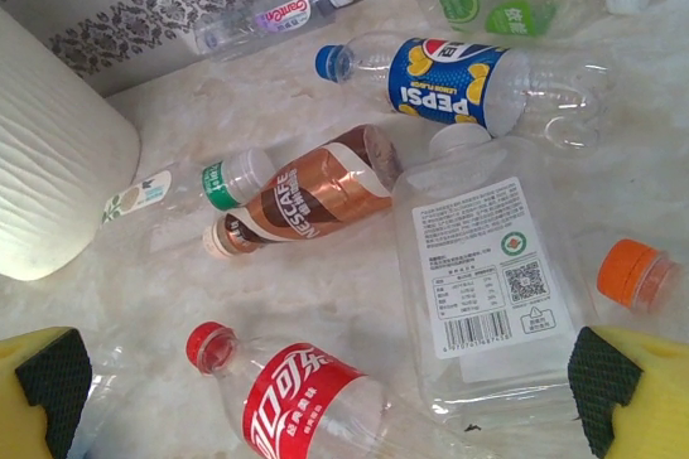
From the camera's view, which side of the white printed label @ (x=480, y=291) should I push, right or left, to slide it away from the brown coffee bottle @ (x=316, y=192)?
Left
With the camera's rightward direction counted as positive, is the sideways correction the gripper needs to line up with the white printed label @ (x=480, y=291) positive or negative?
Positive
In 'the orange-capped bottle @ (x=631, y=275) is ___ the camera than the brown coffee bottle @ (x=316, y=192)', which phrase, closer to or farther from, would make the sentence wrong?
Farther from
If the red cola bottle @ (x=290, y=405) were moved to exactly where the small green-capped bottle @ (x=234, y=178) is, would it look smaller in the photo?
Yes
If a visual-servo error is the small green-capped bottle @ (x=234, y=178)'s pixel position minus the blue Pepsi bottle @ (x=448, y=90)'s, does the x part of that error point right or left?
Left
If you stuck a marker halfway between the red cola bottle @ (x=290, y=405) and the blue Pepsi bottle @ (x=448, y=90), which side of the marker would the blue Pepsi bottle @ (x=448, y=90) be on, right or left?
Right
